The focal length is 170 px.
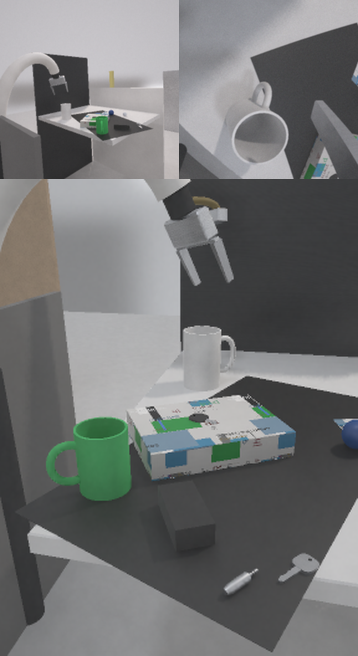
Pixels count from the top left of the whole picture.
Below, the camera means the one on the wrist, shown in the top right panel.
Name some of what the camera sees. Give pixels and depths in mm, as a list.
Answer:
- key (333, 176): 345 mm
- mug (256, 129): 317 mm

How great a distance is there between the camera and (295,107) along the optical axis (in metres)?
0.344

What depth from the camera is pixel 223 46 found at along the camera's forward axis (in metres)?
0.291

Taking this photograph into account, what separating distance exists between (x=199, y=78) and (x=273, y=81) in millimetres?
142

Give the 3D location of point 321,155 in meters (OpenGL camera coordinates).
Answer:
(0.117, -0.141, -0.329)

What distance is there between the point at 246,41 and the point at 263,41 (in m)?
0.035

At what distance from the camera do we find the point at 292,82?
1.107 feet

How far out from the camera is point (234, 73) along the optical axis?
0.301m

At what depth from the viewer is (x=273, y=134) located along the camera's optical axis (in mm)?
257

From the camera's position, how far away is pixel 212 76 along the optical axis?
28.8 centimetres

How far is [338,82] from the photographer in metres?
0.378

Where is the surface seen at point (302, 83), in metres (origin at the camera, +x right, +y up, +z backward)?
(0.071, 0.012, -0.345)

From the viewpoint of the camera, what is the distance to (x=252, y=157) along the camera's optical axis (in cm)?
21.8
